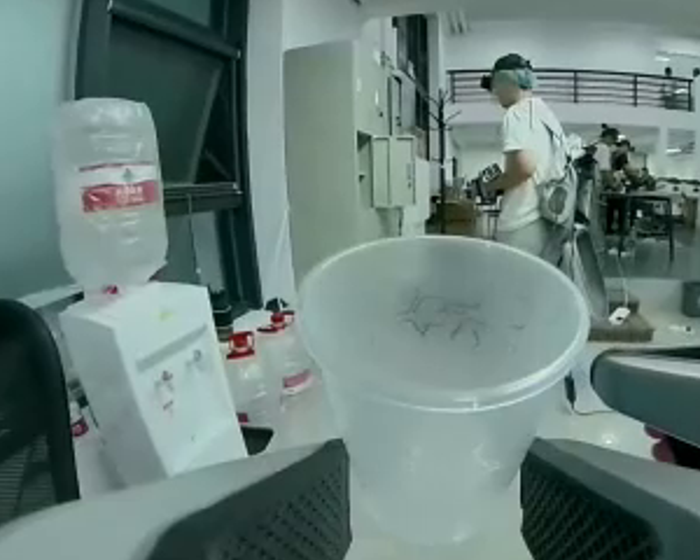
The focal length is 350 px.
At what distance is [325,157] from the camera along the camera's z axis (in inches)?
70.13

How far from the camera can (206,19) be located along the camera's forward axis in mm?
1708

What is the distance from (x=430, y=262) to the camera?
0.100 meters

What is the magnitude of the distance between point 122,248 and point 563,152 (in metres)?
1.590

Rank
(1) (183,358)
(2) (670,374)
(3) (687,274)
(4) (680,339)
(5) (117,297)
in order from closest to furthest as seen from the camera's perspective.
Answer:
(2) (670,374)
(5) (117,297)
(1) (183,358)
(4) (680,339)
(3) (687,274)

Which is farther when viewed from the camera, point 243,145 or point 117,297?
point 243,145

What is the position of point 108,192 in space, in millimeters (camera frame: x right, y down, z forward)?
(-542, -185, 731)

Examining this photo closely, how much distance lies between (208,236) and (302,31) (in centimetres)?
133.9

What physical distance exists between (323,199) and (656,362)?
181.8 cm

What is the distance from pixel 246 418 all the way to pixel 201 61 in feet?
5.788

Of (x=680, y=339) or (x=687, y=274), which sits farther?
(x=687, y=274)

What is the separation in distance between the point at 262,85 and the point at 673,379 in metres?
2.119

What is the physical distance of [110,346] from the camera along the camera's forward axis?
745mm

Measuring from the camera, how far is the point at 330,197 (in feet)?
6.002

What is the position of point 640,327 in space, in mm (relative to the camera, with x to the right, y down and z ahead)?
(1956, 353, 1879)

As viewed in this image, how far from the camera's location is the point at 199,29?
1.491 meters

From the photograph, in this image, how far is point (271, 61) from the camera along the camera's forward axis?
5.740 ft

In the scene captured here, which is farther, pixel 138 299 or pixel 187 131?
pixel 187 131

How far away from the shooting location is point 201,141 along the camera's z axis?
1.938 metres

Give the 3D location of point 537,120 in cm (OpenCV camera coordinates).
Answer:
(77.6, -69.5, 127.4)

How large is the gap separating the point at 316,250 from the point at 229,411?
3.474 ft

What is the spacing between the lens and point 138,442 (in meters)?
0.823

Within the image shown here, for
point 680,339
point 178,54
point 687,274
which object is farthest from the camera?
point 687,274
